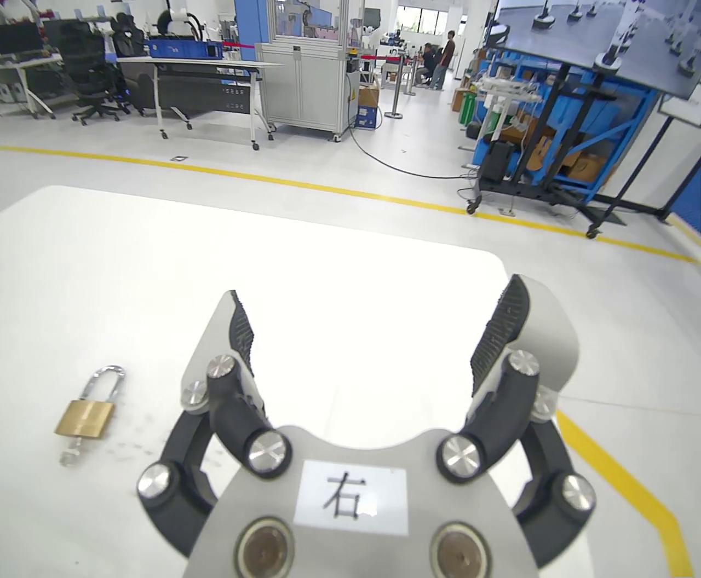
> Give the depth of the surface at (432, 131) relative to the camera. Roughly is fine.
3.91 m.
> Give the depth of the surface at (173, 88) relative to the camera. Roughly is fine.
2.64 m.
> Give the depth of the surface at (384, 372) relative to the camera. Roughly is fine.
0.31 m.
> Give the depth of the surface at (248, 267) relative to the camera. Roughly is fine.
0.40 m.
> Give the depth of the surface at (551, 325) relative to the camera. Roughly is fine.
0.08 m.
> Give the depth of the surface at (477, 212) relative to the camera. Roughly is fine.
2.12 m.
